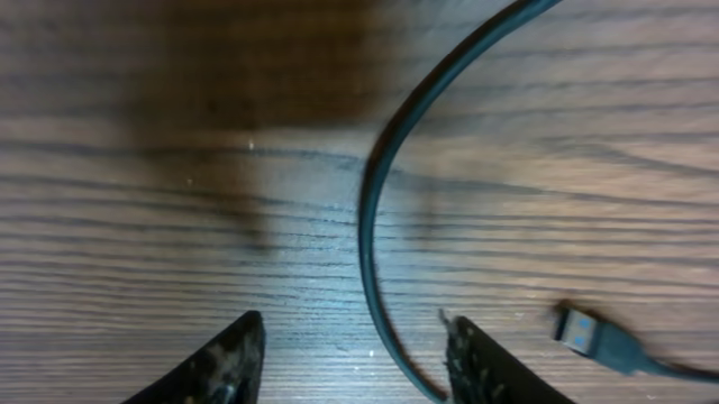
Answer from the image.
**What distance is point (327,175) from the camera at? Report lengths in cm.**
9.4

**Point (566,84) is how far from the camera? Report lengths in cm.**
8.4

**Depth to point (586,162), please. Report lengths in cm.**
9.5

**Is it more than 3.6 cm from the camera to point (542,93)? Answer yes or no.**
Yes.

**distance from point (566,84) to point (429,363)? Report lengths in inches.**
4.1

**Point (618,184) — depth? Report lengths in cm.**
9.9

